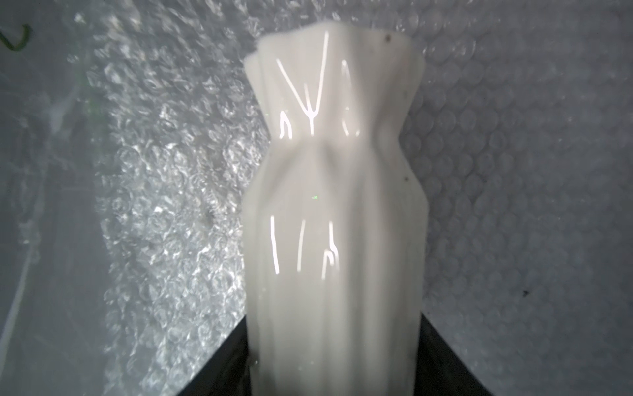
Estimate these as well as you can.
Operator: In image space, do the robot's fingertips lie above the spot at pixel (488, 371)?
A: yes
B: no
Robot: A: yes
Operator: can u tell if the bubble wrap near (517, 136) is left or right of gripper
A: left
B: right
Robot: B: right
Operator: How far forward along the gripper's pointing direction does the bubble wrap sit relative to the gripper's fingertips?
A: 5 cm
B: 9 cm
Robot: A: 5 cm
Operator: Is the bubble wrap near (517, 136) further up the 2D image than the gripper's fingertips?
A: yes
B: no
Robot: A: yes
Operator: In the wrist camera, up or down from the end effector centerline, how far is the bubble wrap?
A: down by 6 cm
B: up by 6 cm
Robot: B: up by 6 cm
